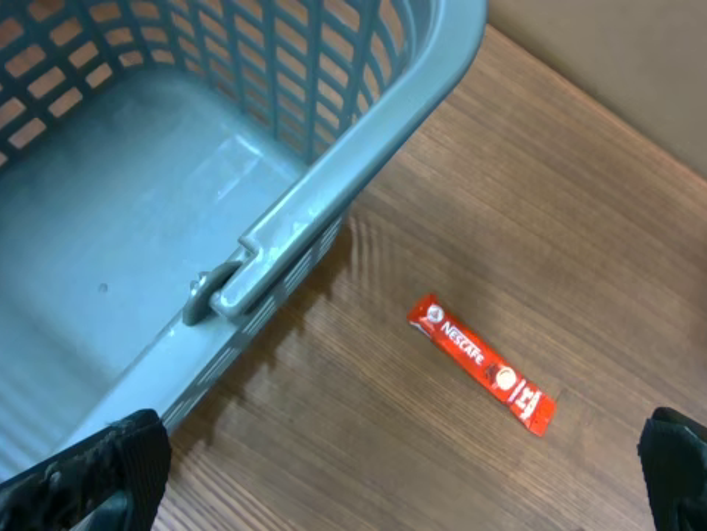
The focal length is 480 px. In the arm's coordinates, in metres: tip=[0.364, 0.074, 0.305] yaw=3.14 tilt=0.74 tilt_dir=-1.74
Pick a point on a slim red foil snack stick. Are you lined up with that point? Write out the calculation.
Slim red foil snack stick: pixel (532, 406)
Going straight down, the gripper lands at: (345, 409)
Error right in the picture ≈ 0.163 m
Error up in the picture ≈ 0.004 m
Picture right, in the arm's axes = (cos(yaw), sin(yaw)) = (cos(3.14), sin(3.14)) = (-1.000, 0.002)
Picture up, in the arm's axes = (-sin(yaw), cos(yaw)) = (-0.002, -1.000)
Move = error right * picture right + error up * picture up = 0.163 * (-1.000, 0.002) + 0.004 * (-0.002, -1.000) = (-0.163, -0.004) m
Target = tip + move = (0.364, 0.074) + (-0.163, -0.004) = (0.201, 0.070) m
Distance to move = sqrt((-0.163)^2 + (-0.004)^2) = 0.163 m
Lined up (within 0.02 m)? 0.163 >= 0.02, so no
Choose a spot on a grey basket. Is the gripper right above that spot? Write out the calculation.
Grey basket: pixel (117, 161)
Going straight down, the gripper lands at: (345, 409)
Error right in the picture ≈ -0.202 m
Error up in the picture ≈ 0.200 m
Picture right, in the arm's axes = (cos(yaw), sin(yaw)) = (cos(3.14), sin(3.14)) = (-1.000, 0.002)
Picture up, in the arm's axes = (-sin(yaw), cos(yaw)) = (-0.002, -1.000)
Move = error right * picture right + error up * picture up = -0.202 * (-1.000, 0.002) + 0.200 * (-0.002, -1.000) = (0.202, -0.200) m
Target = tip + move = (0.364, 0.074) + (0.202, -0.200) = (0.566, -0.126) m
Distance to move = sqrt(0.202^2 + (-0.200)^2) = 0.284 m
Lined up (within 0.02 m)? 0.284 >= 0.02, so no
